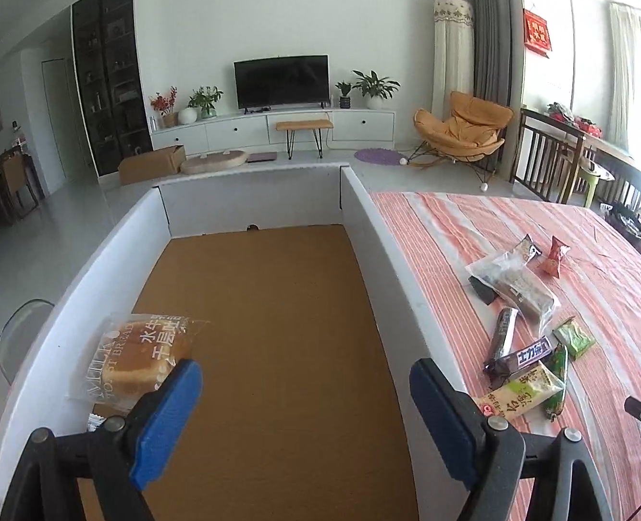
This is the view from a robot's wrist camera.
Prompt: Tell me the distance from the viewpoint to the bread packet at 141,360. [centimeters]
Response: 20.7 centimeters

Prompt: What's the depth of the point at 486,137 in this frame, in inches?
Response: 67.4 inches

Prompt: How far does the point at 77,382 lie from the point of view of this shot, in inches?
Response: 7.1 inches

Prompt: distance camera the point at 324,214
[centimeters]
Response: 44.5 centimeters

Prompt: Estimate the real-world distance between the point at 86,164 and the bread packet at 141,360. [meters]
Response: 4.346 meters

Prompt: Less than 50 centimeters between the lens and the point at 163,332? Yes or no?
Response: yes

